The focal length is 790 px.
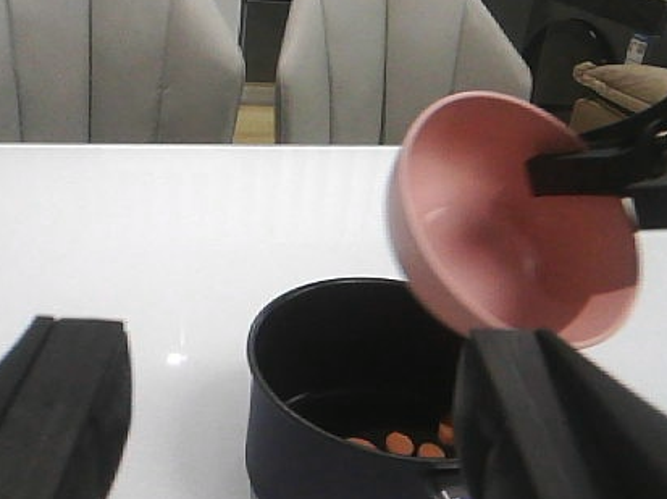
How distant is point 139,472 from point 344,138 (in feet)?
3.343

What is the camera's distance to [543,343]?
10.8 cm

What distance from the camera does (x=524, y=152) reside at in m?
0.415

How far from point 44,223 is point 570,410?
0.687 metres

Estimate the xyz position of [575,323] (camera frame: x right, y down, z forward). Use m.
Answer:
(0.113, 0.034, 0.382)

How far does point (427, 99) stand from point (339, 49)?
0.621ft

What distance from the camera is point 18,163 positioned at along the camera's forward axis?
82.5cm

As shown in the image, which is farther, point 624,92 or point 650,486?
point 624,92

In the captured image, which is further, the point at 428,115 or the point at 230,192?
the point at 230,192

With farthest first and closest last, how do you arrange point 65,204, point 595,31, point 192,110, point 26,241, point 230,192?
point 595,31
point 192,110
point 230,192
point 65,204
point 26,241

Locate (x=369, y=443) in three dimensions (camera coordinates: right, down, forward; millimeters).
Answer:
(22, 120, 508)

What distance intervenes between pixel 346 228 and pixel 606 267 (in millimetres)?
411

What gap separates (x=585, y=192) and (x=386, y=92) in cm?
107.8

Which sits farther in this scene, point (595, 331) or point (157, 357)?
point (157, 357)

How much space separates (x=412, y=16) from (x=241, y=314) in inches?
36.94

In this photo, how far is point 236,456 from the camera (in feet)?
1.598

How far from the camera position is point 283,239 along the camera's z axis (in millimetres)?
747

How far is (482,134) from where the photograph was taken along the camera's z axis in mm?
408

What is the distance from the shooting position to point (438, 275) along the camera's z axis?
33.9 cm

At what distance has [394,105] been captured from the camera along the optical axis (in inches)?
56.74

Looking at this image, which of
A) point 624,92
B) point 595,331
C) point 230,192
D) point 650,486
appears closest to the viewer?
point 650,486

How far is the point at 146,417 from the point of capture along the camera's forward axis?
1.657ft

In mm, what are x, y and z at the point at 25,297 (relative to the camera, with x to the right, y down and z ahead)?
(-238, 37, 609)
